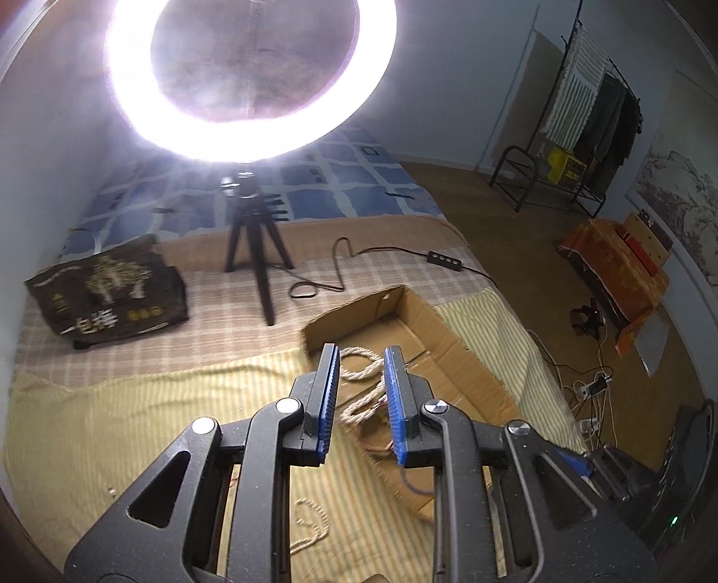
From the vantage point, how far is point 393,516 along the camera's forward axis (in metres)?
0.223

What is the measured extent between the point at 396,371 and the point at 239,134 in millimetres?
248

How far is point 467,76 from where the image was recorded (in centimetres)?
132.1

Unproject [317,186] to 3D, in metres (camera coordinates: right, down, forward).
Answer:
(-0.105, -0.243, 0.668)

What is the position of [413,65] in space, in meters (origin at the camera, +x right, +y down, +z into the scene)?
(0.312, -1.265, 1.220)

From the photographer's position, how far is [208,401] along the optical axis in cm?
27.1

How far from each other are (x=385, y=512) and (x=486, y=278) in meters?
0.452

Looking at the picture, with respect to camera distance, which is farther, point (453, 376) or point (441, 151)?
point (441, 151)

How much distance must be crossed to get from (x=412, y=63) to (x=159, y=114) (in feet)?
5.289

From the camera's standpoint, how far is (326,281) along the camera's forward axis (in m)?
0.440

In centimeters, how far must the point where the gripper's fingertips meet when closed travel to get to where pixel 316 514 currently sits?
23.1

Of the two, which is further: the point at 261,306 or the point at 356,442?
the point at 261,306

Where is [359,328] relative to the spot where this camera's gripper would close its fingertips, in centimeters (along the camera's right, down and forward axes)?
(0.0, 2.9, 24.9)

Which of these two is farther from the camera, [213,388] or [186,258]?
[186,258]

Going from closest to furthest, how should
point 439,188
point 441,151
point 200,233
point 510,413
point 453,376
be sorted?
point 510,413 → point 453,376 → point 200,233 → point 439,188 → point 441,151

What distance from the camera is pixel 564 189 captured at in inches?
65.79

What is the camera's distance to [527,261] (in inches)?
48.73

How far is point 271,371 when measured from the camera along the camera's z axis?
0.315 metres

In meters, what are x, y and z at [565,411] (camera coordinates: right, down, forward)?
(0.352, 0.220, 0.337)

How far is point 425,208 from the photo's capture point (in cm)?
68.7

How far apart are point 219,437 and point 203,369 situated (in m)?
0.283

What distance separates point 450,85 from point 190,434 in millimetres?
1952

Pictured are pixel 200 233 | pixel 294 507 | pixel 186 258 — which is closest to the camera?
pixel 294 507

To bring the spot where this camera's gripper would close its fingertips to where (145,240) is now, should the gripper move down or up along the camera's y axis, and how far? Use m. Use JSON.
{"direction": "up", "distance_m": 0.082}

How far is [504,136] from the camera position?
174.7cm

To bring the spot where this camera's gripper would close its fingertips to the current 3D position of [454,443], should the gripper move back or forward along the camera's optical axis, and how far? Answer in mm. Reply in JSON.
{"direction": "back", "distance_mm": 69}

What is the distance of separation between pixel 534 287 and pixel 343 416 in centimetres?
118.3
